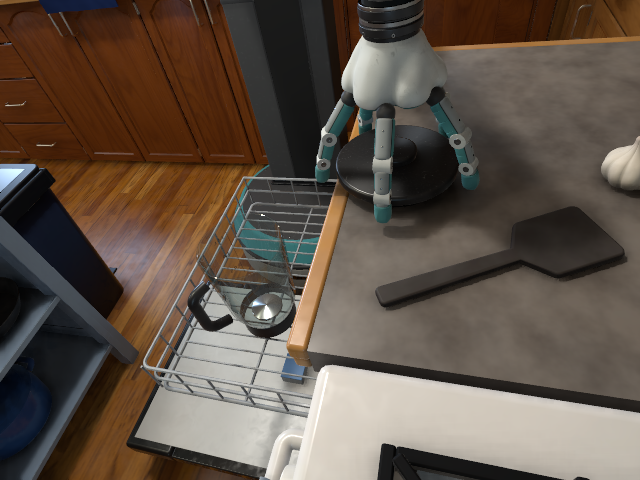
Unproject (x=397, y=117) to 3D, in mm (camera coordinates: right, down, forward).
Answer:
(114, -180, 587)

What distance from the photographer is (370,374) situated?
329 mm

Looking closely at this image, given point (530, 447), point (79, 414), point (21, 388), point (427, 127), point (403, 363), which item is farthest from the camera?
point (79, 414)

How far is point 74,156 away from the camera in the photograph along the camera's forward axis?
2396mm

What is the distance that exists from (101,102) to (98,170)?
0.449 metres

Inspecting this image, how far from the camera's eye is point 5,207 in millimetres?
1138

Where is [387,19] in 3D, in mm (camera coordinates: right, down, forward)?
(58, -191, 346)

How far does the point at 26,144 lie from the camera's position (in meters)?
2.414

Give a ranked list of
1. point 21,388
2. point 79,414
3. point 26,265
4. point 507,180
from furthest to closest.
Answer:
point 79,414 → point 21,388 → point 26,265 → point 507,180

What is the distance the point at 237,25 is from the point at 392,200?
965mm

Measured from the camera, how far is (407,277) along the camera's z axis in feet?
1.288

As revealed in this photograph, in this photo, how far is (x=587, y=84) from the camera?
1.876 feet

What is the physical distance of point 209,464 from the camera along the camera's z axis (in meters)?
1.011

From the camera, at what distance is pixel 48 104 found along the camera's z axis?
2.129 m

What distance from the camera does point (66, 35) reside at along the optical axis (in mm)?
1780

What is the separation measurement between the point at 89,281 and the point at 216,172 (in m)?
0.894

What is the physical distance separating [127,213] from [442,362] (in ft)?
6.594

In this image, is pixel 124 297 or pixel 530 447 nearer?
pixel 530 447

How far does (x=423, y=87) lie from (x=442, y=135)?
0.142 metres

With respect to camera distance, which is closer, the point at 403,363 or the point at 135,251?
the point at 403,363

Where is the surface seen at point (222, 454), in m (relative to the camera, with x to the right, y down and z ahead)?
(-0.249, 0.548, 1.021)

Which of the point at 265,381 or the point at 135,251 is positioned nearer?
the point at 265,381

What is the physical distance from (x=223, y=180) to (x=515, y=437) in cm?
196.4
